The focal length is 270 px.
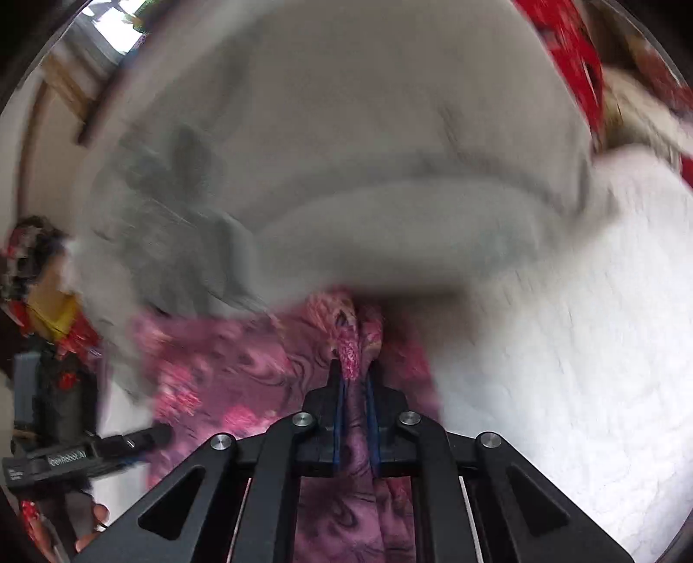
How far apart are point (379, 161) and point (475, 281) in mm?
90

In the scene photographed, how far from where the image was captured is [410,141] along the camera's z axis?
10.6 cm

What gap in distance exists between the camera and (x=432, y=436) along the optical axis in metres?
0.07

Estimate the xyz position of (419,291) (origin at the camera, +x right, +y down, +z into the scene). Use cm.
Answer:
(4.0, -0.2, 15.1)

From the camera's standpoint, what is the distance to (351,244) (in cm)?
13.6

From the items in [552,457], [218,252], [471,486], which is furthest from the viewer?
[218,252]

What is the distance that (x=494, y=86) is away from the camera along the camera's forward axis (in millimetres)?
85

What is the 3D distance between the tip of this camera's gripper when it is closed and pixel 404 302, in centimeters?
5.4

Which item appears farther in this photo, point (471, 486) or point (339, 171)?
point (339, 171)

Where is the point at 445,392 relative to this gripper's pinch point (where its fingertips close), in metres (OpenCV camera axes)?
(0.051, 0.016, 0.002)

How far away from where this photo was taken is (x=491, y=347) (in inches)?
5.22

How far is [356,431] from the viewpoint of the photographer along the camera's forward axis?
9.9 centimetres

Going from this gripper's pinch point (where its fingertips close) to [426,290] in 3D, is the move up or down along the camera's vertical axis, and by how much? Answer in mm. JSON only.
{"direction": "up", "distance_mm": 39}

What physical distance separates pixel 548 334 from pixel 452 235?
7.9cm

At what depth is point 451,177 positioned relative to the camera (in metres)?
0.12

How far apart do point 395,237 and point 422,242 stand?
0.048ft

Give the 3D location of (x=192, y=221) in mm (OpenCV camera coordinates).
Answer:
(-99, -47, 143)

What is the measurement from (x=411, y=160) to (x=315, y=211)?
0.05m

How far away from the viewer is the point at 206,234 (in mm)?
147

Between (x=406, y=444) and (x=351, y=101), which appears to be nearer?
(x=406, y=444)

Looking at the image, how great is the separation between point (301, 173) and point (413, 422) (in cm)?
11.7

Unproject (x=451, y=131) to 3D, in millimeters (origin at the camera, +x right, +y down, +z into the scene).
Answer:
(48, -77, 102)

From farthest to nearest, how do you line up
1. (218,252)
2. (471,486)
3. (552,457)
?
1. (218,252)
2. (552,457)
3. (471,486)

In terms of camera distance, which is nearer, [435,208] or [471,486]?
[471,486]

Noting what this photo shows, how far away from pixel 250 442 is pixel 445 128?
0.15 meters

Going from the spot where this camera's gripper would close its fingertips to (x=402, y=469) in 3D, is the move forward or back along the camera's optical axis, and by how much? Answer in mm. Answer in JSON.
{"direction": "back", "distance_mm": 63}

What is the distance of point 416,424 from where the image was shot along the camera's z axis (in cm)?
7.5
